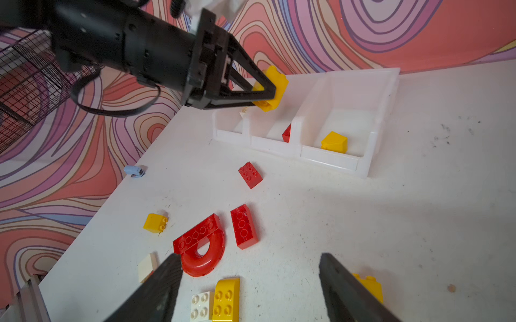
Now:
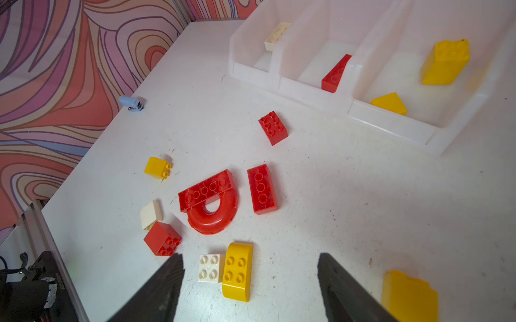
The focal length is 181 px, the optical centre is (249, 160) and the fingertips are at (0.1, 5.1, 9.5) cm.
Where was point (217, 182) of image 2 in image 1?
[206, 226]
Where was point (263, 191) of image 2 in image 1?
[244, 226]
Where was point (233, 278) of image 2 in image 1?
[222, 311]
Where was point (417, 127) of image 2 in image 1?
[347, 159]
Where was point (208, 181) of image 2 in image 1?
[198, 226]
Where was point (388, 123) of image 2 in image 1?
[328, 159]
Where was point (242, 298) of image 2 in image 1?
out of view
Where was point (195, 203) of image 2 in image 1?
[187, 247]
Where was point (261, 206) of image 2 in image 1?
[242, 239]
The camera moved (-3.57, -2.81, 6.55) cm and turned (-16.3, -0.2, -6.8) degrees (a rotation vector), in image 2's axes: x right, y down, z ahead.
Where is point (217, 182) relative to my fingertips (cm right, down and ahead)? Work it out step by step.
Same point in image 1: (206, 226)
Lens distortion: small, but non-square pixels can throw off triangulation
Depth by eye: about 30.4 cm
Right of the camera: about -5.3 cm
Down from the camera: about 3.4 cm
From the fingertips = (right, down, depth) - fingertips = (-5.3, 3.4, 30.4) - (0.1, 5.1, 9.5) = (-5.4, -1.7, 20.9) cm
If I closed now, would that point be between the fingertips? no
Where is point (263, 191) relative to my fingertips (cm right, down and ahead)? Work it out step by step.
Same point in image 1: (244, 226)
Lens distortion: small
With the camera's turn undone = (244, 226) rotated by (16.3, 0.2, 6.8) degrees = (241, 171)
Parallax in x = 241 - 263 = -22 px
Pixels from centre = 241 - 249 = -8 px
Depth = (focal length * move right - pixels from centre * move ahead) / parallax = (181 * (-3.57) - (-8) * 6.55) / (-22) = (-646.17 - (-52.4)) / (-22) = -593.77 / (-22) = 27.0 cm
Right of the camera: about 2.2 cm
Down from the camera: about 4.3 cm
From the fingertips = (right, down, depth) - fingertips = (2.2, 4.3, 27.0) - (0.1, 5.1, 9.5) = (2.1, -0.8, 17.5) cm
If I closed now, would that point be between the fingertips? no
